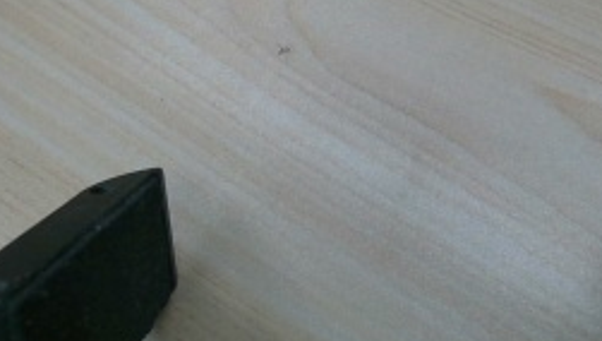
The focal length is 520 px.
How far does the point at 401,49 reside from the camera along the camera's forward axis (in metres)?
0.120

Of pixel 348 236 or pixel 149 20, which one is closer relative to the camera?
pixel 348 236

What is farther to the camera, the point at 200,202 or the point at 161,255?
the point at 200,202

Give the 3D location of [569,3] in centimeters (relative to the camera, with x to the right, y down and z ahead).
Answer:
(6.6, -4.1, 11.9)

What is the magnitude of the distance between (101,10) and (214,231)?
0.067 meters

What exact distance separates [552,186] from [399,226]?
0.033m

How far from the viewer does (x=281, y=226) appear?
10.5cm

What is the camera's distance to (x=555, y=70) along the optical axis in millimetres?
111

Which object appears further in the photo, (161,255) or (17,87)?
(17,87)

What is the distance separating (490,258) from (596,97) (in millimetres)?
45

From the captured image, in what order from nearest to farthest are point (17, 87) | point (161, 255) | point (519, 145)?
1. point (161, 255)
2. point (519, 145)
3. point (17, 87)

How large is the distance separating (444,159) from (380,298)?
32mm

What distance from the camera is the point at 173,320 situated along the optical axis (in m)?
0.100

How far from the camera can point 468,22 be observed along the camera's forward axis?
12.0cm

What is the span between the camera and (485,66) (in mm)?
114

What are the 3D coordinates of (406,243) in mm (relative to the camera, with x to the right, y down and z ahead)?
(21, 14, 100)

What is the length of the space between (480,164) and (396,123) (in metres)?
0.020

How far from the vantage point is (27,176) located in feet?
0.387

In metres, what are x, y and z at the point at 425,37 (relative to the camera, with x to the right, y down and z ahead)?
(0.030, -0.032, 0.120)

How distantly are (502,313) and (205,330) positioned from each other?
5.4cm

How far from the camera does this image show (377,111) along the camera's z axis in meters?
0.113

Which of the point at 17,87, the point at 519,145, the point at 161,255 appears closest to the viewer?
the point at 161,255

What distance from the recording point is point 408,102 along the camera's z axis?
113mm
